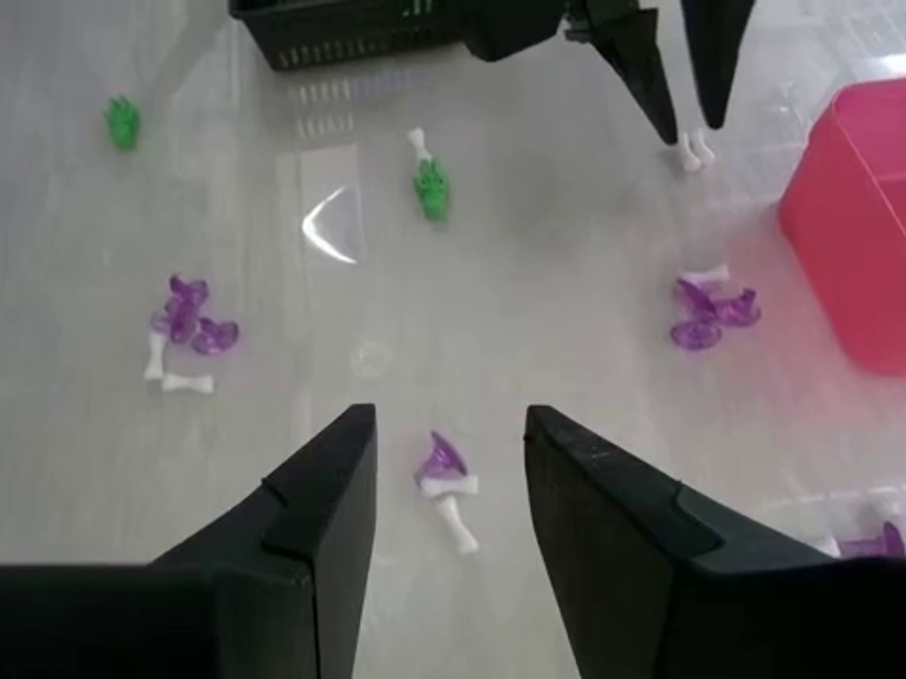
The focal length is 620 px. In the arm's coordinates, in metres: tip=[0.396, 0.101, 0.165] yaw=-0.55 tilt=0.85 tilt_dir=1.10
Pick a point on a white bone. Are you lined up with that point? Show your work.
White bone: at (450, 510)
Spot straight below the gripper: (471, 567)
Offset right in the image ≈ -0.008 m
Offset up in the image ≈ 0.022 m
Image right, in the arm's axes = (cos(yaw), sin(yaw)) = (cos(-0.55), sin(-0.55)) = (0.853, -0.523)
Image up, in the arm's axes = (-sin(yaw), cos(yaw)) = (0.523, 0.853)
Move = offset right × image right + offset up × image up = -0.008 × (0.853, -0.523) + 0.022 × (0.523, 0.853) = (0.005, 0.023) m
New position = tip + move = (0.396, 0.101) + (0.005, 0.023) = (0.401, 0.124) m
Distance to move = √(0.005² + 0.023²) = 0.024 m
Lined up (within 0.02 m)? 0.024 ≥ 0.02, so no
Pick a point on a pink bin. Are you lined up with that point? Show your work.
Pink bin: at (903, 182)
Spot straight below the gripper: (471, 567)
Offset right in the image ≈ 0.242 m
Offset up in the image ≈ 0.192 m
Image right, in the arm's axes = (cos(yaw), sin(yaw)) = (cos(-0.55), sin(-0.55)) = (0.853, -0.523)
Image up, in the arm's axes = (-sin(yaw), cos(yaw)) = (0.523, 0.853)
Move = offset right × image right + offset up × image up = 0.242 × (0.853, -0.523) + 0.192 × (0.523, 0.853) = (0.307, 0.037) m
New position = tip + move = (0.396, 0.101) + (0.307, 0.037) = (0.703, 0.138) m
Distance to move = √(0.307² + 0.037²) = 0.309 m
Lined up (within 0.02 m)? 0.309 ≥ 0.02, so no
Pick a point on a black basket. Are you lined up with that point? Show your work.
Black basket: at (310, 31)
Spot straight below the gripper: (471, 567)
Offset right in the image ≈ -0.079 m
Offset up in the image ≈ 0.289 m
Image right, in the arm's axes = (cos(yaw), sin(yaw)) = (cos(-0.55), sin(-0.55)) = (0.853, -0.523)
Image up, in the arm's axes = (-sin(yaw), cos(yaw)) = (0.523, 0.853)
Move = offset right × image right + offset up × image up = -0.079 × (0.853, -0.523) + 0.289 × (0.523, 0.853) = (0.084, 0.288) m
New position = tip + move = (0.396, 0.101) + (0.084, 0.288) = (0.480, 0.389) m
Distance to move = √(0.084² + 0.288²) = 0.300 m
Lined up (within 0.02 m)? 0.300 ≥ 0.02, so no
